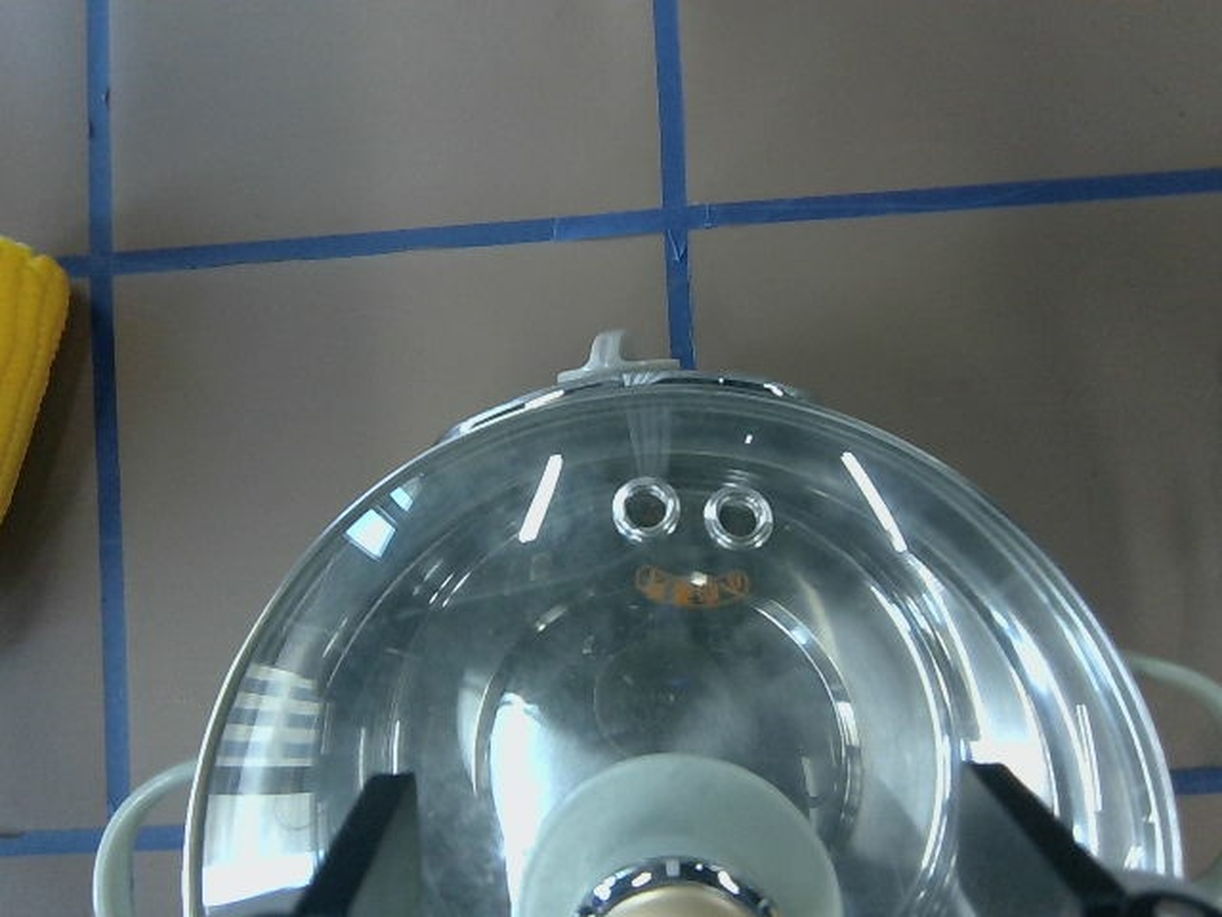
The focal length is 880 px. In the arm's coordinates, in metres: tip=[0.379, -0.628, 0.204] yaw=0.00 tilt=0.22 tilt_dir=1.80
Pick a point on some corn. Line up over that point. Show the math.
Corn: at (31, 277)
Where the gripper would land: (680, 758)
Offset right in the image ≈ -0.244 m
Offset up in the image ≈ 0.153 m
Image right, in the arm's axes = (cos(yaw), sin(yaw)) = (cos(0.00), sin(0.00)) = (1.000, 0.000)
Image up, in the arm's axes = (-sin(yaw), cos(yaw)) = (0.000, 1.000)
Move = offset right × image right + offset up × image up = -0.244 × (1.000, 0.000) + 0.153 × (0.000, 1.000) = (-0.244, 0.153) m
Target = tip + move = (0.379, -0.628) + (-0.244, 0.153) = (0.135, -0.475) m
Length of the move = √((-0.244)² + 0.153²) = 0.288 m
Lined up before moving (within 0.02 m)? 0.288 ≥ 0.02, so no
